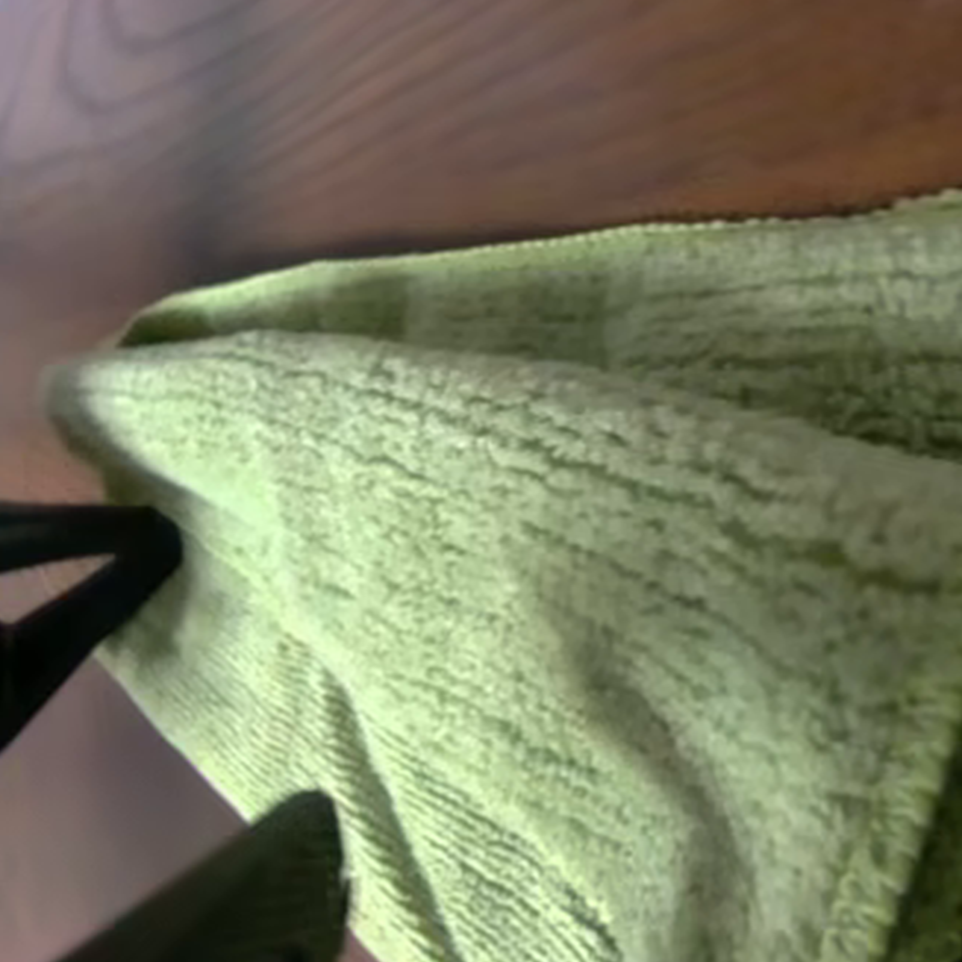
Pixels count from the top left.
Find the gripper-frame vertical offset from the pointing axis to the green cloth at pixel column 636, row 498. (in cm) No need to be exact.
The gripper should go 3 cm up.

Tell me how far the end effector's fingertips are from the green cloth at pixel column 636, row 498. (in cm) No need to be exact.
Estimated at 4 cm.

